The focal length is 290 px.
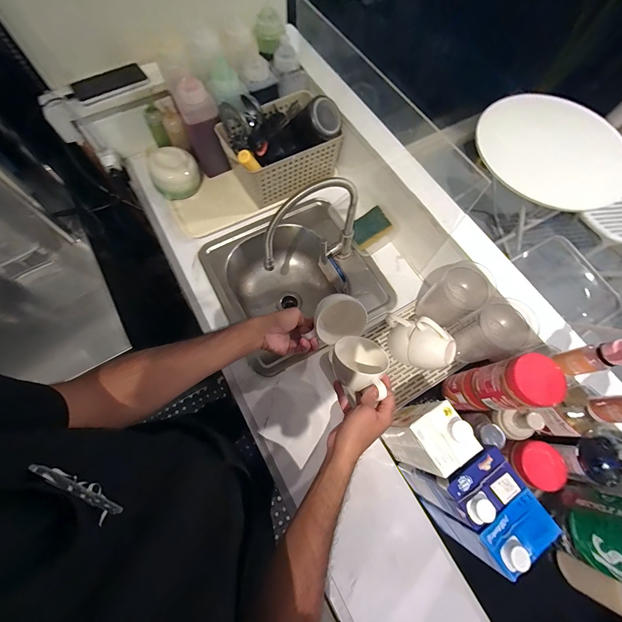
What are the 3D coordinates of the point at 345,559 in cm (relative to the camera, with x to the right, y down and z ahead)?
(6.0, 43.6, 51.0)

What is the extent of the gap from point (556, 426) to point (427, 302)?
0.29m

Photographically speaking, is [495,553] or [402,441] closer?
[495,553]

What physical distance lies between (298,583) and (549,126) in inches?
59.58

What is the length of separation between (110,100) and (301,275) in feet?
1.95

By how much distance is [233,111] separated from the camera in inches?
25.71

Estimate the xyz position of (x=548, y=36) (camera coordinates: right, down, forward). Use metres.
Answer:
(1.132, -1.313, 1.388)

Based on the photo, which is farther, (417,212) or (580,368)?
(417,212)

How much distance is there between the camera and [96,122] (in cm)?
67.7

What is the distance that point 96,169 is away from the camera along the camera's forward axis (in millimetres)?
716

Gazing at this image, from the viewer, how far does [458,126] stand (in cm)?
180.9

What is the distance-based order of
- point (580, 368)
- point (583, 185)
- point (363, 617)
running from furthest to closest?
point (583, 185)
point (363, 617)
point (580, 368)

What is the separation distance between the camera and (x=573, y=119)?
1.04 meters

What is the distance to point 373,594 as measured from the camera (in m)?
0.49

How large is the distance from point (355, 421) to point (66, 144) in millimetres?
856

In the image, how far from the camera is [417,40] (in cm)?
171.5

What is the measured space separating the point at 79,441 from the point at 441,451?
0.42m

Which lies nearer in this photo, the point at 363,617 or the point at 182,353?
the point at 182,353

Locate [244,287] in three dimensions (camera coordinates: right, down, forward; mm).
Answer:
(-185, -65, 808)

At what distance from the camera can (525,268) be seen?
5.203ft

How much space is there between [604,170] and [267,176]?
117.1 centimetres

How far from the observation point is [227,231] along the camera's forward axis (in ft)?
2.39

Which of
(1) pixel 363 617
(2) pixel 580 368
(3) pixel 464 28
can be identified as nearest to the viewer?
(2) pixel 580 368
